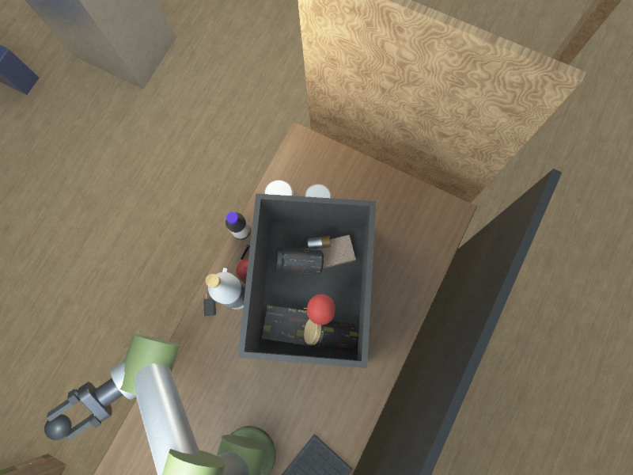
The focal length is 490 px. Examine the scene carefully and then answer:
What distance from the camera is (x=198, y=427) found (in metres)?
1.321

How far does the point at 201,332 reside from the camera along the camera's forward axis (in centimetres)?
137.8

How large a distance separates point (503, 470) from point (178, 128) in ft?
6.540

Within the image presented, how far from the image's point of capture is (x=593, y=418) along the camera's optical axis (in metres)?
1.942

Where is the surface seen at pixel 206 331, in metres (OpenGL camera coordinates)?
(-0.308, -0.262, -1.379)

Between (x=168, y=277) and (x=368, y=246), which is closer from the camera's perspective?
(x=368, y=246)

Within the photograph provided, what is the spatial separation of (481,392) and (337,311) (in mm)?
947

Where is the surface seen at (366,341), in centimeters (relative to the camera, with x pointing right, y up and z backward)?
(11.6, -24.1, -114.3)

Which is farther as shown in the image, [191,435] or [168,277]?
[168,277]

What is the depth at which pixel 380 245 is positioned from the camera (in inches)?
55.83

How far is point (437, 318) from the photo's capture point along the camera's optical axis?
161.1cm

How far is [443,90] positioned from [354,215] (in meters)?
0.381

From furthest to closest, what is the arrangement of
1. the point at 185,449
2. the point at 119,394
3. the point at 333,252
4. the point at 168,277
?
the point at 168,277 → the point at 333,252 → the point at 119,394 → the point at 185,449

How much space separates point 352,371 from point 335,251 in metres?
0.332

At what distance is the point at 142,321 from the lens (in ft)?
6.852

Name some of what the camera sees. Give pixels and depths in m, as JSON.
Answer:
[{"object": "plug", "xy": [210, 306], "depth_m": 1.374}, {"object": "jar", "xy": [331, 336], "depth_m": 1.251}, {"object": "ball", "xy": [58, 427], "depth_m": 1.072}, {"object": "battery", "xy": [319, 242], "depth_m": 1.365}]

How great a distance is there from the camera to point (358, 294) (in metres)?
1.385

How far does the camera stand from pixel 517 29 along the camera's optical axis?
2.346 metres
